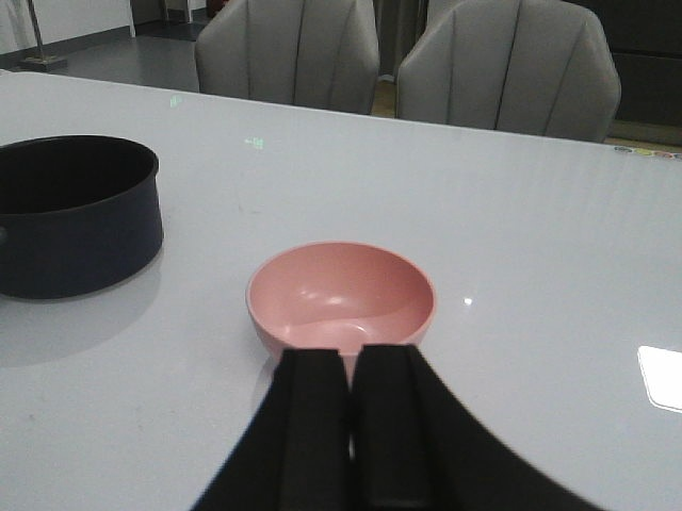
Measured in 3D, the distance from the point at column 272, row 433 to the point at column 441, row 160 is 0.71 m.
The point at column 441, row 160 appears at a camera distance of 0.76 m.
The actual distance between the point at column 669, row 162 and the point at column 17, row 439 is close to 0.87 m.
Of the two, the point at column 477, row 439 and the point at column 669, row 162, the one nearest the camera is the point at column 477, row 439.
The distance from the point at column 569, row 265 to the point at column 477, row 439 is 0.50 m.
Comparing how far the point at column 569, row 265 and the point at column 17, row 439 are from the camera, the farther is the point at column 569, row 265.
